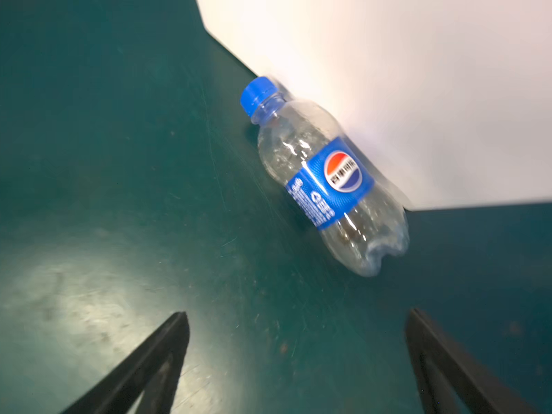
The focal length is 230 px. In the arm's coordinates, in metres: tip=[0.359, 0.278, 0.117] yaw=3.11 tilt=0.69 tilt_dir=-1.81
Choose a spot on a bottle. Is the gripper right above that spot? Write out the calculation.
Bottle: at (326, 179)
Where the gripper would land: (266, 282)
Gap right in the image ≈ 0.034 m
Gap up in the image ≈ 0.068 m
Image right, in the arm's axes = (cos(yaw), sin(yaw)) = (cos(3.11), sin(3.11)) = (-1.000, 0.032)
Image up, in the arm's axes = (-sin(yaw), cos(yaw)) = (-0.032, -1.000)
Move = gap right * image right + gap up * image up = 0.034 * (-1.000, 0.032) + 0.068 * (-0.032, -1.000) = (-0.036, -0.067) m
Goal = tip + move = (0.359, 0.278) + (-0.036, -0.067) = (0.323, 0.211) m
Length of the move = sqrt((-0.036)^2 + (-0.067)^2) = 0.076 m
Lined up (within 0.02 m)? 0.076 >= 0.02, so no
